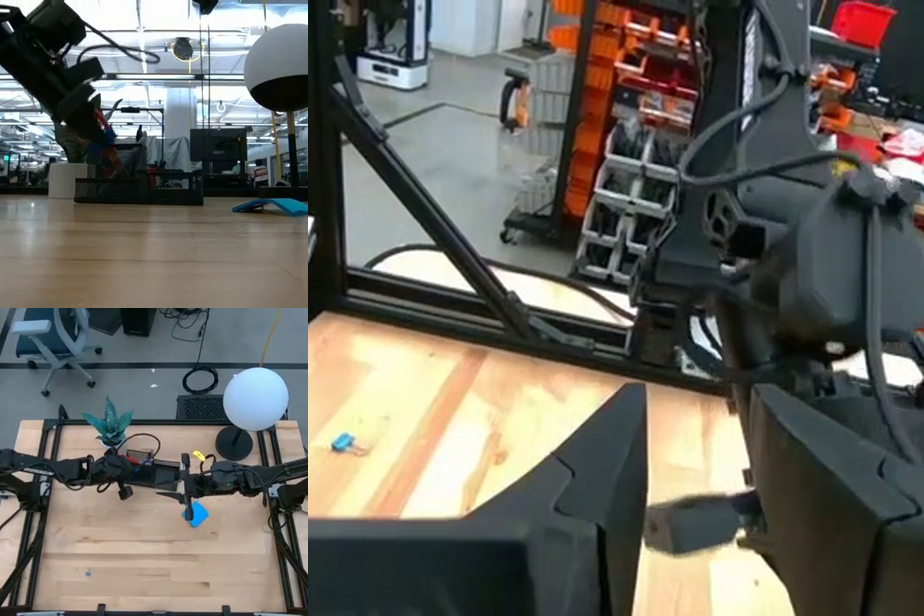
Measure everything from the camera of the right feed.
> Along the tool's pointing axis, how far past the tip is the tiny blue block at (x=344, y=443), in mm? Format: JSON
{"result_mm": 278}
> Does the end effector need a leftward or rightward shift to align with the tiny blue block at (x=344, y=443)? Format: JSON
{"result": "left"}
